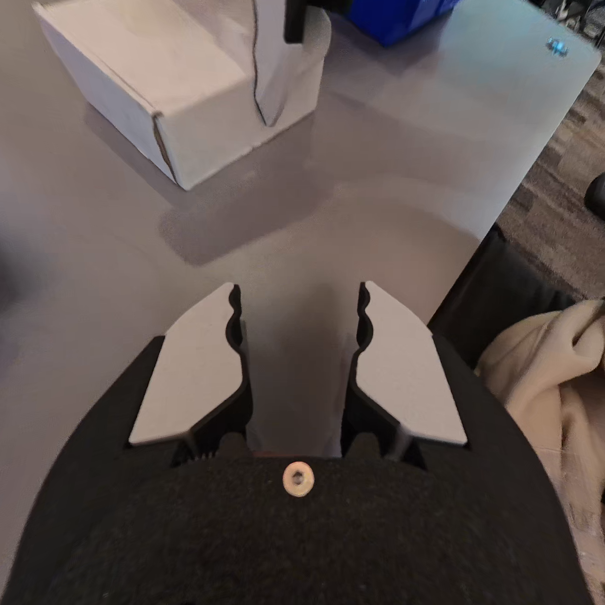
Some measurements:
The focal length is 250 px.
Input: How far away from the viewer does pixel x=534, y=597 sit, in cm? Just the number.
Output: 3.6
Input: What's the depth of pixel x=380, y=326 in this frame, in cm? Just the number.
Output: 9.4
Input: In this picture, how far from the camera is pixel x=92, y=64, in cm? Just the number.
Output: 14.7
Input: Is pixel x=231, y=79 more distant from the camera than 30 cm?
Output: no
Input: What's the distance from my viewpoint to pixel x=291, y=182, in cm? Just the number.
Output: 20.8
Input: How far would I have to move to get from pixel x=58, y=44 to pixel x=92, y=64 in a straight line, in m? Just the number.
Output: 0.039
